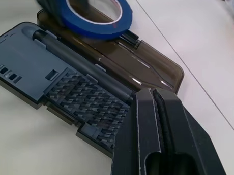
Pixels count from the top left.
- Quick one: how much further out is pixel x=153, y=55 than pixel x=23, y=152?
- Approximately 0.116 metres.
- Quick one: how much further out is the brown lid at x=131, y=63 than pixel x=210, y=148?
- Approximately 0.219 metres.
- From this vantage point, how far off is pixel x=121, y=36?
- Approximately 0.291 metres.
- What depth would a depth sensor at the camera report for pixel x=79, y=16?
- Approximately 0.259 metres.
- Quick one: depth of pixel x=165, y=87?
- Approximately 0.278 metres.
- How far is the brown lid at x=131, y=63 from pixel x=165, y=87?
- Approximately 0.057 metres.
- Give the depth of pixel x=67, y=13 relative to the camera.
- Approximately 0.255 metres.
